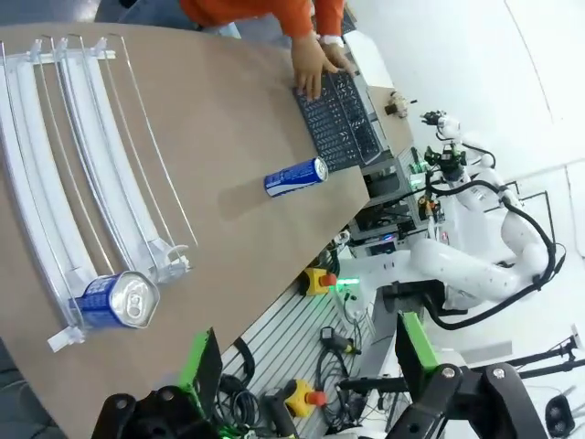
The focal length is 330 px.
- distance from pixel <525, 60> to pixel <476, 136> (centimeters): 126
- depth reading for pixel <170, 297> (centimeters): 45
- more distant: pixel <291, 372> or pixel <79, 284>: pixel <291, 372>
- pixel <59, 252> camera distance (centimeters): 32
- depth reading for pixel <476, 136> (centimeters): 372
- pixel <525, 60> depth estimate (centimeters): 303
